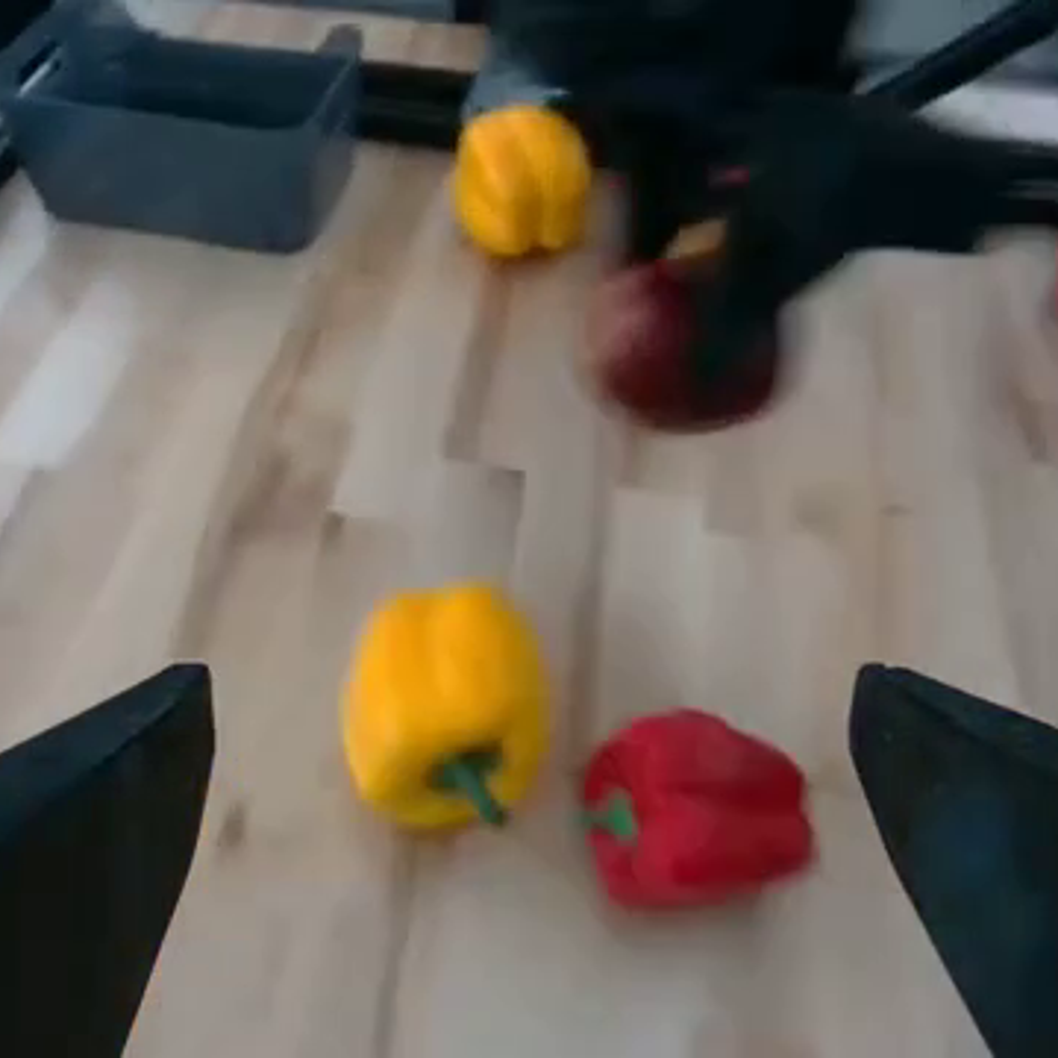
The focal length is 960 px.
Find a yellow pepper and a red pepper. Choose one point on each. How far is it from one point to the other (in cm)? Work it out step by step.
Yellow pepper: pixel (448, 692), depth ≈ 31.6 cm
Red pepper: pixel (689, 789), depth ≈ 30.9 cm
Offset in the image plane ≈ 8.4 cm
Depth offset = 31.6 - 30.9 = 0.7 cm
Straight-line distance = √(offset in the image plane² + depth offset²) = √(8.4² + 0.7²) = 8.4 cm
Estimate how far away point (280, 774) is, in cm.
37.0
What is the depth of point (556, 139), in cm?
54.2
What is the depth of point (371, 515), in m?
0.450
